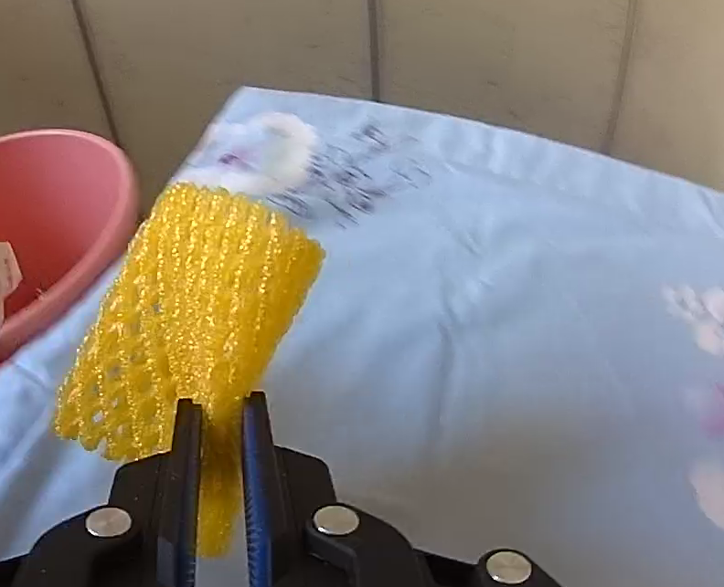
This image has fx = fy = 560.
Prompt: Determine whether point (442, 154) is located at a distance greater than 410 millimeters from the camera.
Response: no

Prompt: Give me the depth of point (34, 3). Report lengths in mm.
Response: around 604 millimeters

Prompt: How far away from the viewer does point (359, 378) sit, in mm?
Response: around 228 millimeters

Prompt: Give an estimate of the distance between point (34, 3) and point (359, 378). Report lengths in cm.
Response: around 72.1 centimeters

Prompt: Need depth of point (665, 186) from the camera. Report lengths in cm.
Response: around 29.7 centimeters

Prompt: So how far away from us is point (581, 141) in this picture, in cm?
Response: around 85.7 centimeters

